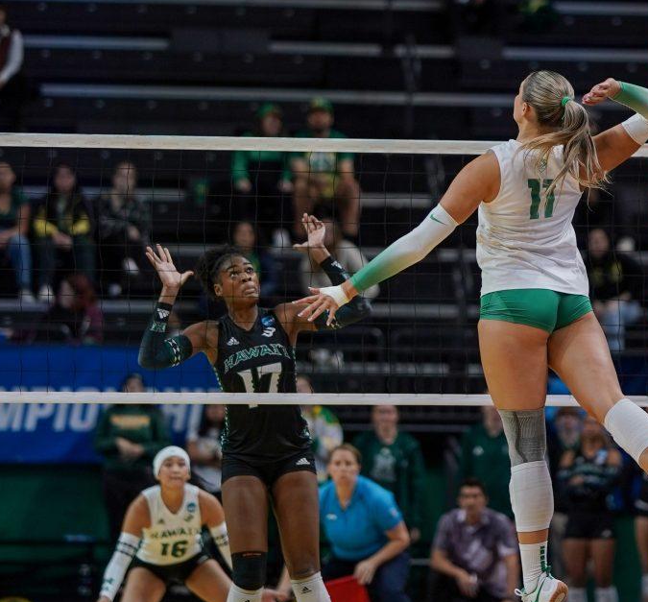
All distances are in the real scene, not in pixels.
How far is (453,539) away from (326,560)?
133cm

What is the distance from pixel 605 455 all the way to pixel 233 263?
6.81m

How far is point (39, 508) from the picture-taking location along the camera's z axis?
15.7m

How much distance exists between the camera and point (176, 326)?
10.1m

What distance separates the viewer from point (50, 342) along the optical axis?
15195mm

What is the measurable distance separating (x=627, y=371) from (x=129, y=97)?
6.37 meters

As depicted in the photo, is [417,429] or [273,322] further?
[417,429]

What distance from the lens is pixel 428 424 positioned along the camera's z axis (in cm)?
1600

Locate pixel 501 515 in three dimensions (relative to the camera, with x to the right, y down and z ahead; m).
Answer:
(1.44, 1.73, 14.61)

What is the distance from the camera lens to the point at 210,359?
8.95m

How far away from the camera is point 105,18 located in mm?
19620

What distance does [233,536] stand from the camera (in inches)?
346

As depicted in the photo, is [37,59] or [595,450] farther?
[37,59]

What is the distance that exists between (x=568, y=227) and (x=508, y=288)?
1.30 feet

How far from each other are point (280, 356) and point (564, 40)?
12035 millimetres

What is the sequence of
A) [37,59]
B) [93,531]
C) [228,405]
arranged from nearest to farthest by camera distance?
[228,405]
[93,531]
[37,59]

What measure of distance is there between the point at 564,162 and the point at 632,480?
845cm

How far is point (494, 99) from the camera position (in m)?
19.5

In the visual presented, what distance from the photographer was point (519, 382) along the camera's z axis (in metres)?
7.30

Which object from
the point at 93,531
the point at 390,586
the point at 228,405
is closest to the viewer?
the point at 228,405

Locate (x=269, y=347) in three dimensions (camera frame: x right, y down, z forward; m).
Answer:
(-0.27, 0.23, 8.92)

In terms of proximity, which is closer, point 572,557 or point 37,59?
point 572,557

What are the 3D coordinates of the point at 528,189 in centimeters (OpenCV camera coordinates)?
(82, -45, 724)
